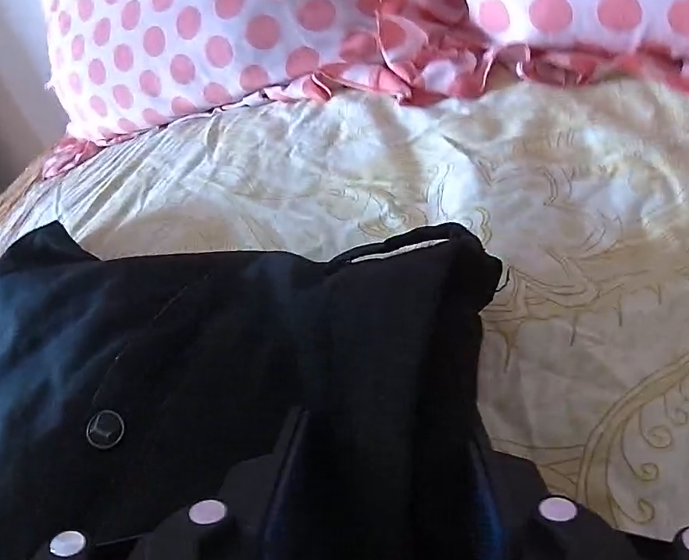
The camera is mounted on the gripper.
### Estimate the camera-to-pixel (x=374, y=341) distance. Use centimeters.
12.9 cm.

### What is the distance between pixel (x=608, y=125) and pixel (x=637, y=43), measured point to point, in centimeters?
8.3 cm.

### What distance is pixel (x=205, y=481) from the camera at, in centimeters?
12.2 cm.

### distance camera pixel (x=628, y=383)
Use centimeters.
12.5 cm.

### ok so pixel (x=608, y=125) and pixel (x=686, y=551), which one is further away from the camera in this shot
Pixel (x=608, y=125).

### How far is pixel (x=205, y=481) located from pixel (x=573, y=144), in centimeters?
21.5 cm.

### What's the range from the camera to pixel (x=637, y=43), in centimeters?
23.4 cm.

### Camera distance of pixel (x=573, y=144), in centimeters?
21.2 cm.

